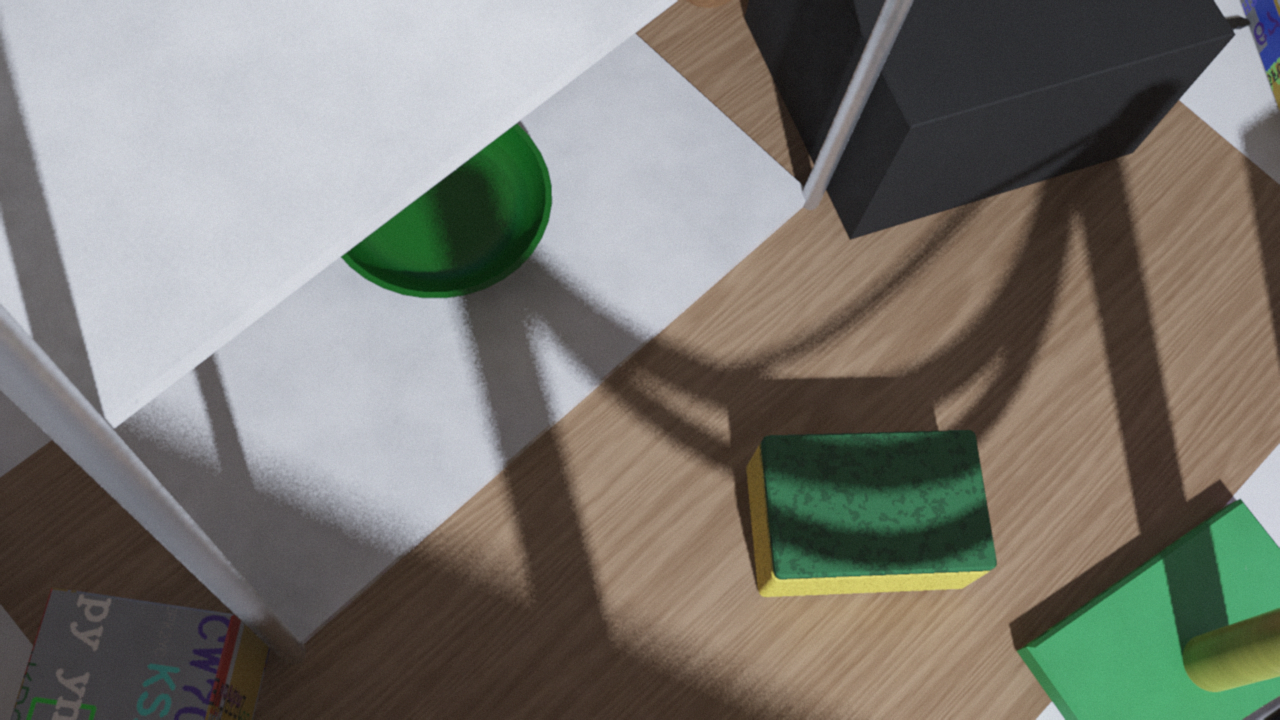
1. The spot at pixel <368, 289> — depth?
22 inches
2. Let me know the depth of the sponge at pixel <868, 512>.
20 inches
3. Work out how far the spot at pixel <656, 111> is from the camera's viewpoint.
24 inches
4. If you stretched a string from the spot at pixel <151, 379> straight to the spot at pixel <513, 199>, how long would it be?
13 inches
